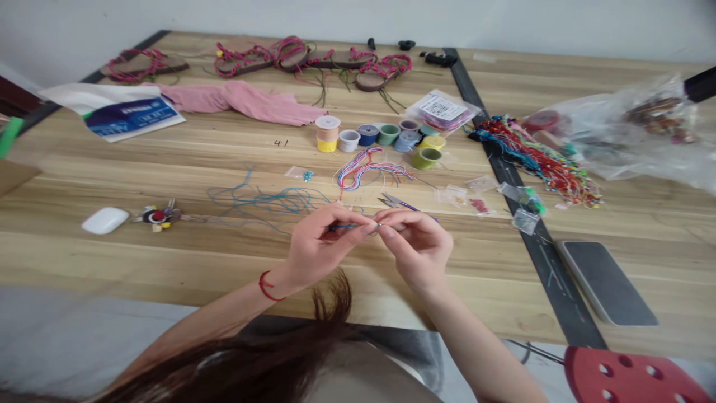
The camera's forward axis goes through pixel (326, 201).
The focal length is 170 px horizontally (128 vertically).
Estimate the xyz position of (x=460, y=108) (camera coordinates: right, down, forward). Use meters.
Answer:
(0.249, -0.230, 0.323)

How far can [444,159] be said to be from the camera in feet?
1.332

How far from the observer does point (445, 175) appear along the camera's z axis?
1.256 ft

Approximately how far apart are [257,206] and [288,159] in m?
0.159

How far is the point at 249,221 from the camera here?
327 millimetres

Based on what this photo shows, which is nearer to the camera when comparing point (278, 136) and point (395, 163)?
point (395, 163)

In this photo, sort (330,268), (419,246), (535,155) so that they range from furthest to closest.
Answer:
(535,155), (419,246), (330,268)

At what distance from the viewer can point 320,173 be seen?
1.245 feet

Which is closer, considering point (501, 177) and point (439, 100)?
point (439, 100)

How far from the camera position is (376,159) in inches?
15.76

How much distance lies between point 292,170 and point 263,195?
97 mm

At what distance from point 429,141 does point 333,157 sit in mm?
215

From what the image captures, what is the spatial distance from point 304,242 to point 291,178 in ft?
0.781

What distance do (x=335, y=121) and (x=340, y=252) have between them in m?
0.324

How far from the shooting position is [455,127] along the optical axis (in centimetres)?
31.6

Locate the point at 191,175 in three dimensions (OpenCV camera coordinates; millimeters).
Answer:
(-288, -75, 373)

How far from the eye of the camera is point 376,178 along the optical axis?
0.376 metres

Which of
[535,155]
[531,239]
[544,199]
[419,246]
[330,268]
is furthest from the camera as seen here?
[535,155]

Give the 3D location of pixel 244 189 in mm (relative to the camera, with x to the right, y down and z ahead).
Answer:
(-167, -35, 357)

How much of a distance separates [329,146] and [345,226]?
298 millimetres

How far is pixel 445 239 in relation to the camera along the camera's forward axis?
0.171 m

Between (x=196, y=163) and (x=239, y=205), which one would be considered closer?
(x=239, y=205)

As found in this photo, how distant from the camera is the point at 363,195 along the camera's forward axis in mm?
355
